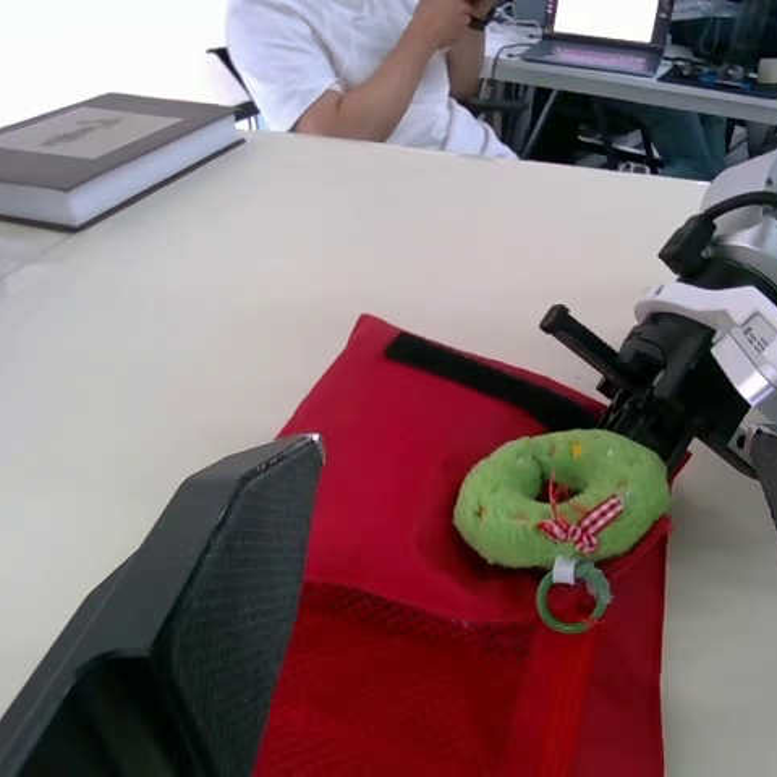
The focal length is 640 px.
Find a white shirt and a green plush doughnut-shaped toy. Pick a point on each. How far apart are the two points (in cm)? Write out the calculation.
White shirt: at (366, 67), depth ≈ 104.6 cm
Green plush doughnut-shaped toy: at (518, 504), depth ≈ 20.6 cm
Gap in the image plane ≈ 61.7 cm
Depth gap = 104.6 - 20.6 = 84.0 cm
Total distance = sqrt(gap in the image plane^2 + depth gap^2) = sqrt(61.7^2 + 84.0^2) = 104.2 cm
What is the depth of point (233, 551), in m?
0.069
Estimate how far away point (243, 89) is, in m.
1.089
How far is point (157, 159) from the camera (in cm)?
56.9
